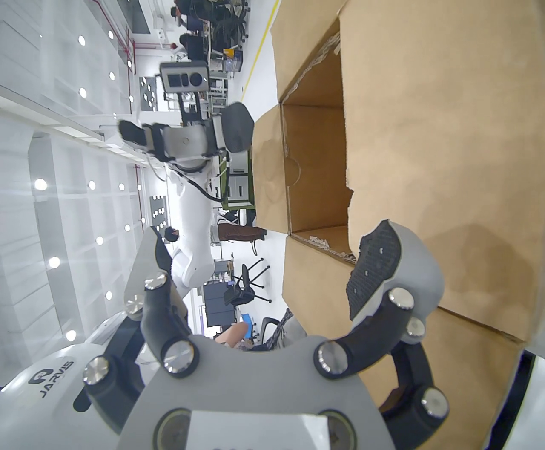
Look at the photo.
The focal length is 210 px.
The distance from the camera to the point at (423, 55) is 11.3 cm.
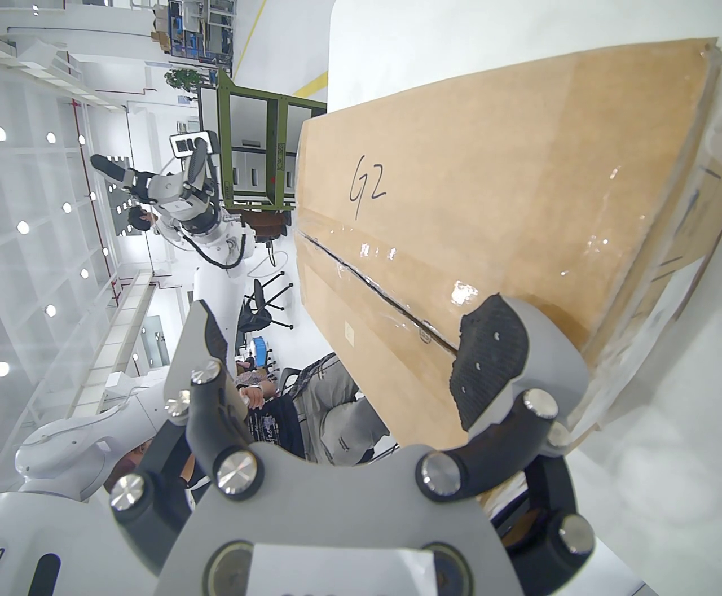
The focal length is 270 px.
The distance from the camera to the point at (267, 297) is 387.9 cm.
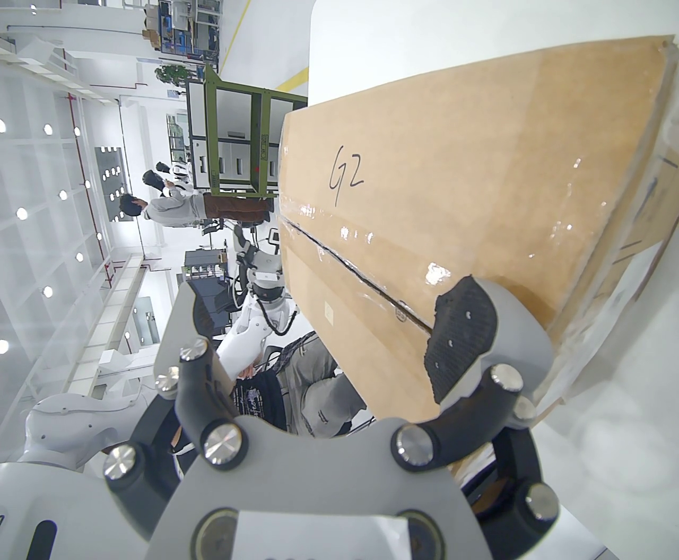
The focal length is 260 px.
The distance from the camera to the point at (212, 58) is 451.1 cm.
